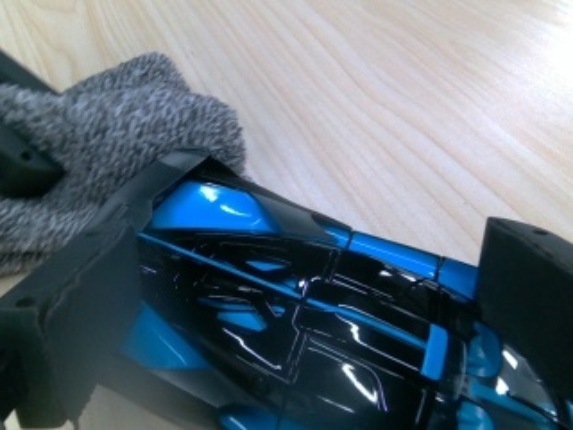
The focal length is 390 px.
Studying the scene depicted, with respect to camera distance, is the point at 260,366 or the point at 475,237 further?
the point at 475,237

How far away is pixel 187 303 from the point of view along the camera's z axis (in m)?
0.086

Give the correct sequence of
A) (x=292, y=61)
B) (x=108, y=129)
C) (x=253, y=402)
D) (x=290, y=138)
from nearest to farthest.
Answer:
(x=253, y=402) → (x=108, y=129) → (x=290, y=138) → (x=292, y=61)

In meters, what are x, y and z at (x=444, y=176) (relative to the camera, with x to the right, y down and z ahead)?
(0.059, -0.014, 0.147)

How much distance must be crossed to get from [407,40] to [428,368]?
175 millimetres

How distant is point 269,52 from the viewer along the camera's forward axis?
7.60 inches

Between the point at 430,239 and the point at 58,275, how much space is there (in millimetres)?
111

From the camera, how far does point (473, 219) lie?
0.136 m

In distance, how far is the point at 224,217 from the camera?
10.2 cm

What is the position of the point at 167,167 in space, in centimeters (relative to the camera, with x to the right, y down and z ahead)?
(-3.3, -1.3, 10.6)

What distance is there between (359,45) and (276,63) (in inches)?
1.71

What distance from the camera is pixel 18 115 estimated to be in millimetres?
104

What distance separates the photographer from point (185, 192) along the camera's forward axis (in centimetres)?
10.5

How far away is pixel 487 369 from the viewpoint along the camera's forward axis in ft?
0.256

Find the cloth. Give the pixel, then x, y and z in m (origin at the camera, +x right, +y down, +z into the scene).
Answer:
[97, 99], at (-0.057, -0.035, 0.115)

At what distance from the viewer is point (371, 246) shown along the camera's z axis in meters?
0.100

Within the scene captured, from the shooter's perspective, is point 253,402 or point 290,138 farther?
point 290,138

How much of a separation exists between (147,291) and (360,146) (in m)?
0.103
